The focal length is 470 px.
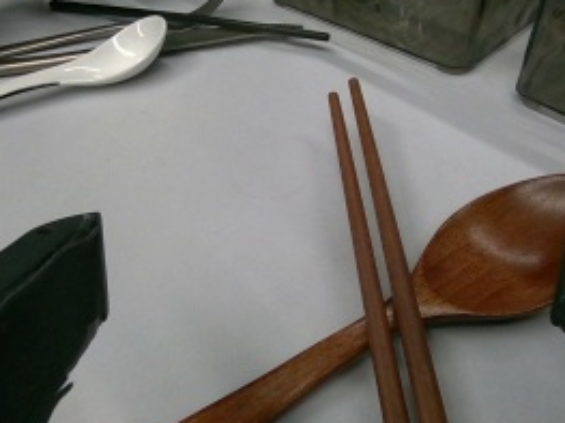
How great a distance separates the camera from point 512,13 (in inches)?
8.81

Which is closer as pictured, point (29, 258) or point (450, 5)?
point (29, 258)

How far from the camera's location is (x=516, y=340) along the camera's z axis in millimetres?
139

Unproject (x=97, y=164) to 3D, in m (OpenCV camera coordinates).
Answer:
(-0.088, -0.023, 0.222)

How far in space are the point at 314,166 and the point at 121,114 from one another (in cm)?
11.5

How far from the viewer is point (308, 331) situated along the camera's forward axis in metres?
0.151

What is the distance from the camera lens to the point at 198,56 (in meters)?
0.273

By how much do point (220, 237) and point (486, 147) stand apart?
0.376 feet

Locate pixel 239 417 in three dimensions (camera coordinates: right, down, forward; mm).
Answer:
(-12, 56, 130)

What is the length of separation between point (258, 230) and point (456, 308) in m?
0.077

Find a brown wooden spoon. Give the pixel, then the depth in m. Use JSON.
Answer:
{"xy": [516, 248], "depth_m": 0.145}

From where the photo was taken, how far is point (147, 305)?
0.544ft

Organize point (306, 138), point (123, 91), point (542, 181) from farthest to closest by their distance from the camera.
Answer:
point (123, 91) → point (306, 138) → point (542, 181)

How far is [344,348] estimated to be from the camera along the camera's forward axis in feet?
0.440

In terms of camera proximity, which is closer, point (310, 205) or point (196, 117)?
point (310, 205)

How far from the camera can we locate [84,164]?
223mm

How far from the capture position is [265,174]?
0.657 ft

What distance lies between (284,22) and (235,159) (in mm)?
123
